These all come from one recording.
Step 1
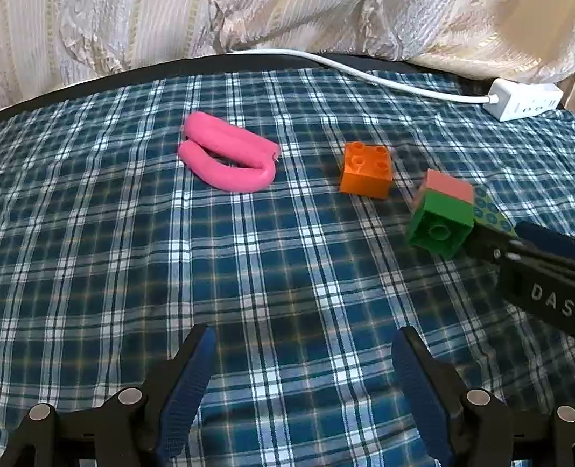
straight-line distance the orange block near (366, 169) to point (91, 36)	32.2 cm
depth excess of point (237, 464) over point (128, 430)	5.2 cm
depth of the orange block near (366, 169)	20.0 cm
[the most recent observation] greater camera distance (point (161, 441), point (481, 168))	point (481, 168)
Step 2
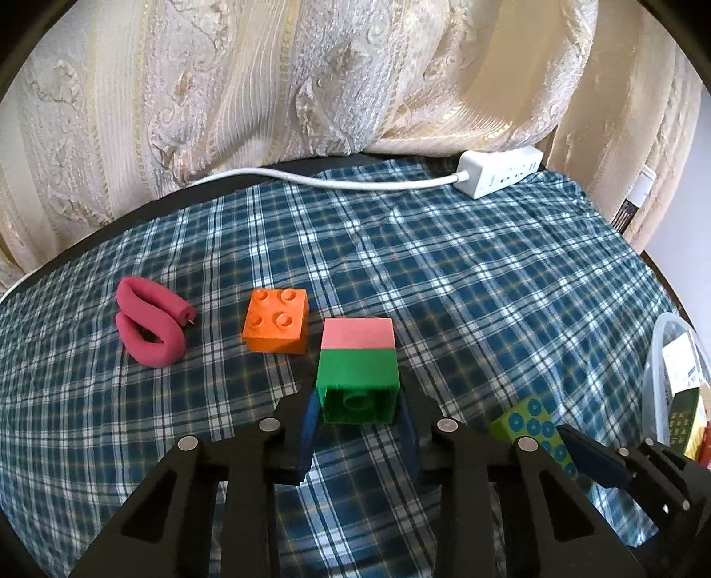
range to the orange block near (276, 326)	13.5 cm
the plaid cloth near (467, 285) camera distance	17.8 cm
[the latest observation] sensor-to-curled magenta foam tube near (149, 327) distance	13.2 cm
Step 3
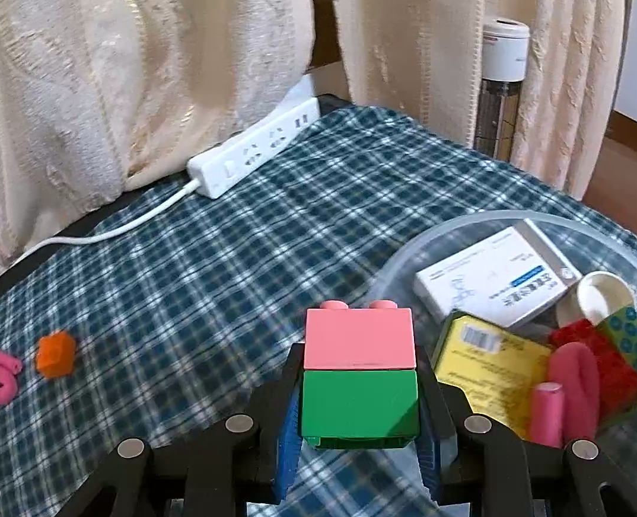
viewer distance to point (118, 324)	27.3 cm
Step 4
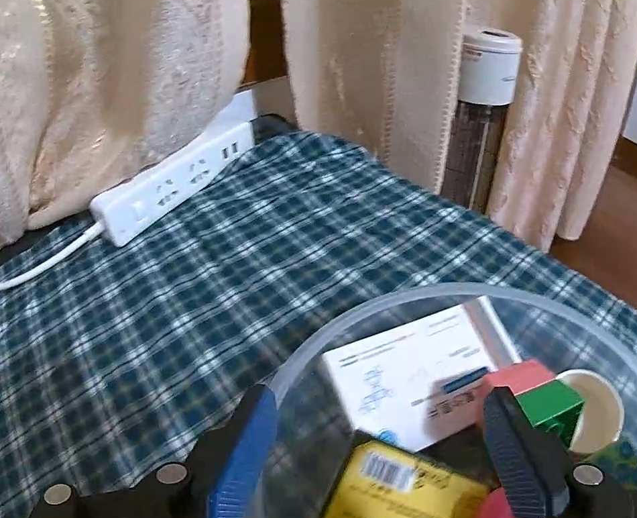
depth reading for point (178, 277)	30.5 cm
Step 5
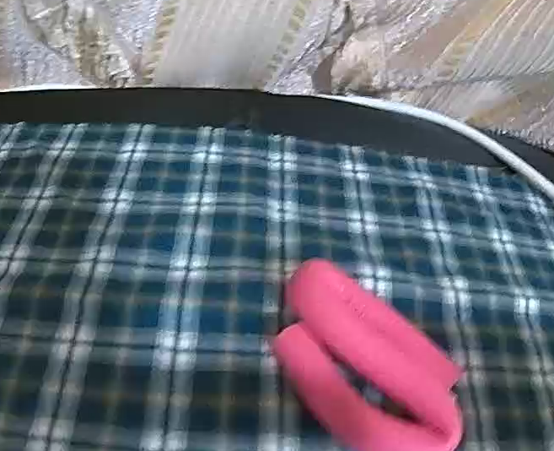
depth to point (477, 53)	25.9 cm
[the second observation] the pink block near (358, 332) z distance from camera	11.9 cm
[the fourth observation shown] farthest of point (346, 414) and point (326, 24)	point (326, 24)
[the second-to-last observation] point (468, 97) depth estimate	49.9 cm
